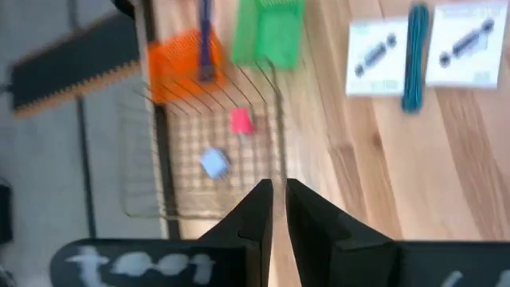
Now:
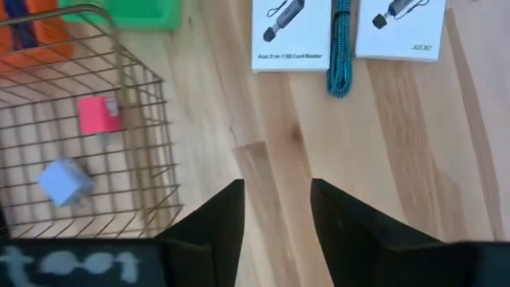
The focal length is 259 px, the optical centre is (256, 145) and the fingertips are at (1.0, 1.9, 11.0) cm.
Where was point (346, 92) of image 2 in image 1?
[417, 110]
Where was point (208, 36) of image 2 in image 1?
[316, 72]
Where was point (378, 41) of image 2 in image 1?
[444, 73]
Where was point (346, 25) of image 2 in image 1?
[418, 62]
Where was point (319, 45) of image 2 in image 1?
[396, 77]
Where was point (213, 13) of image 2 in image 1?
[319, 58]
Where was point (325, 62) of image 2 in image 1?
[401, 89]
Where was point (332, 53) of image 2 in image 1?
[406, 82]
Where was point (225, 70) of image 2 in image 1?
[326, 94]
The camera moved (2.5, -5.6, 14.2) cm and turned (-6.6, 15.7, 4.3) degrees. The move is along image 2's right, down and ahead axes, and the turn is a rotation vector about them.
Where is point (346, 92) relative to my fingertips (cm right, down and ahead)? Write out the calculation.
Match in image 1: (417, 110)
Lens distortion: small, but the point shifts too little to triangulate reliably
Estimated depth ≈ 27.8 cm
Right of the camera = (x − centre x) × depth / focal length = (346 − 256) × 27.8 / 259 = 9.7 cm
Down from the camera = (y − centre y) × depth / focal length = (92 − 145) × 27.8 / 259 = -5.7 cm
From the fingertips = (right, down, depth) − fingertips = (9.7, -5.7, 27.8) − (1.0, 1.9, 11.0) = (8.7, -7.6, 16.8) cm
If I closed now, would that point be between the fingertips? no
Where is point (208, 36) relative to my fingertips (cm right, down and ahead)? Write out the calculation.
Match in image 1: (316, 72)
Lens distortion: small
With the camera's turn undone = (316, 72) rotated by (6.6, -15.7, -4.3) degrees = (238, 39)
Parallax in x = 238 − 208 = 30 px
Pixels from centre = 238 − 256 = -18 px
Depth = (focal length × move right − pixels from centre × move ahead) / parallax = (259 × 2.5 − (-18) × 14.2) / 30 = (647.5 − (-255.6)) / 30 = 903.1 / 30 = 30.1 cm
Right of the camera ≈ -5.7 cm
Down from the camera ≈ -12.8 cm
From the fingertips = (right, down, depth) − fingertips = (-5.7, -12.8, 30.1) − (1.0, 1.9, 11.0) = (-6.7, -14.7, 19.1) cm
If I closed now, would that point be between the fingertips? no
